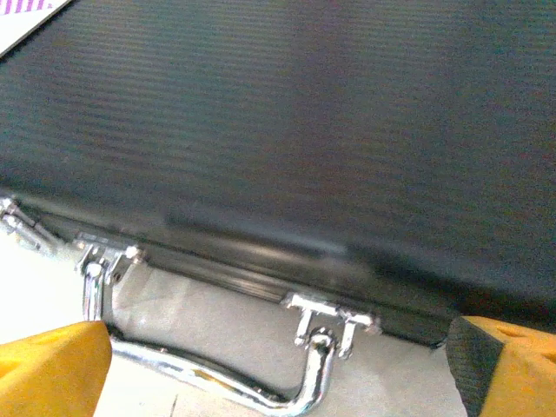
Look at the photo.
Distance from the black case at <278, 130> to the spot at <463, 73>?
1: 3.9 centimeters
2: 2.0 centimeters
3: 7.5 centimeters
3
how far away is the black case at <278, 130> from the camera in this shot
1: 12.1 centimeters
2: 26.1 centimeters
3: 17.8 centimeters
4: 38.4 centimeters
1
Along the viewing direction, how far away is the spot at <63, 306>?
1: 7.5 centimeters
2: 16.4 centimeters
2
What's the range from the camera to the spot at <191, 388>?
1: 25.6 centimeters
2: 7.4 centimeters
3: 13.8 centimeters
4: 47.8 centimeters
3
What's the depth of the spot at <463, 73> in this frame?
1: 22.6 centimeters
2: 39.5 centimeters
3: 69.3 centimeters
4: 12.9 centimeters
4
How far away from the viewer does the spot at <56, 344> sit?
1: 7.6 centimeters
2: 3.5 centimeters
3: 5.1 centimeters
1
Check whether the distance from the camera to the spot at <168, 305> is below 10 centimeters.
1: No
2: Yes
1
